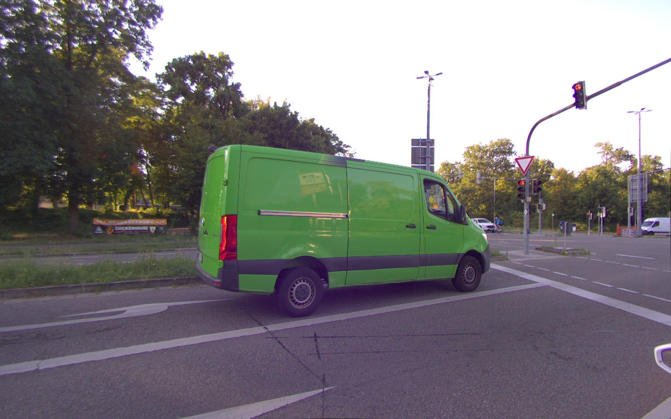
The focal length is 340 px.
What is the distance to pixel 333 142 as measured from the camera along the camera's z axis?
209 ft

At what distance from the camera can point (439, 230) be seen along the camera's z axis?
6.40m

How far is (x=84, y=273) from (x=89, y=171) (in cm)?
1555

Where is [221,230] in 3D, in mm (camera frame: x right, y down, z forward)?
(-1529, 228, 4507)

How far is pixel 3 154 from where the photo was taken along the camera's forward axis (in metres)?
15.7

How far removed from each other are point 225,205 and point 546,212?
68205mm

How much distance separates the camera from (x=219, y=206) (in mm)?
4443

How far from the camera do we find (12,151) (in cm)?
1532

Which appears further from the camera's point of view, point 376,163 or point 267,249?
point 376,163

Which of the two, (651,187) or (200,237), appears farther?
(651,187)

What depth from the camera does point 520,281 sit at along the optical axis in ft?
25.1

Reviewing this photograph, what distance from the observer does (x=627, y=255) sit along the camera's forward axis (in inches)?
533

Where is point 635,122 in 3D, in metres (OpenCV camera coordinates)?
(35.33, -10.19, 40.88)

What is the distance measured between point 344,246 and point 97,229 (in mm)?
21441

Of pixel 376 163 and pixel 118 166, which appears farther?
pixel 118 166

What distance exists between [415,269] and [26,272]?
6.78 metres

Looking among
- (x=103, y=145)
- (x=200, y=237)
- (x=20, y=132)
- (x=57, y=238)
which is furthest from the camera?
(x=103, y=145)

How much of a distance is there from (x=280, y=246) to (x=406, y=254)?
2360mm

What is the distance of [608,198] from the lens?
2222 inches

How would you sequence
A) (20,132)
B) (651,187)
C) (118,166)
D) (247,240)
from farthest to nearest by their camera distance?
1. (651,187)
2. (118,166)
3. (20,132)
4. (247,240)

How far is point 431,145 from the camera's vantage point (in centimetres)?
3256

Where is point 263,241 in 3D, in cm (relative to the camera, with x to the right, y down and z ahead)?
(-100, 38, 461)

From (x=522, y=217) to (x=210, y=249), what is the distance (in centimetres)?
7021
